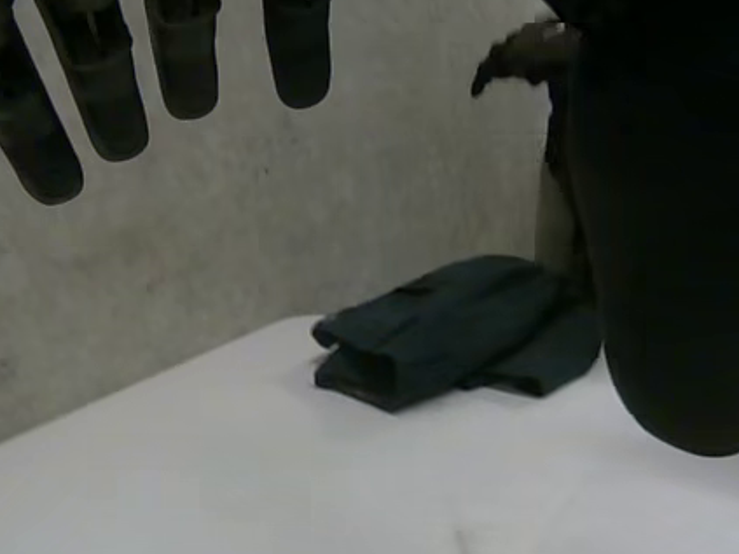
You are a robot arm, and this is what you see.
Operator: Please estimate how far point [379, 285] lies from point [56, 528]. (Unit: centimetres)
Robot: 79.8 cm
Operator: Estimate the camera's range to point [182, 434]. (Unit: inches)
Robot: 24.6 in
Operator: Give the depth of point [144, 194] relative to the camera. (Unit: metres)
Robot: 0.814 m
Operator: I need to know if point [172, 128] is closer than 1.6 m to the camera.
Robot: Yes
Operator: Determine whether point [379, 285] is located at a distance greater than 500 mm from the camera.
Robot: Yes
